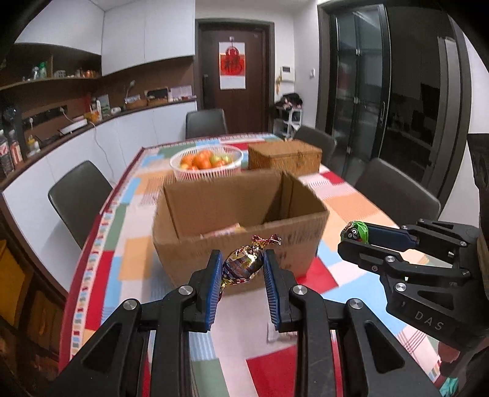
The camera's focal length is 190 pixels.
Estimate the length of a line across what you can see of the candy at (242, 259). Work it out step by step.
Real size ≈ 2.2 cm
Opposite edges: (235, 249), (255, 275)
Size in pixels = sqrt((255 - 235)^2 + (275 - 249)^2) = 33 px
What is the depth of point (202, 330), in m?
0.07
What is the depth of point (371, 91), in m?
1.03
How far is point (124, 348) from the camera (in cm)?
4.3
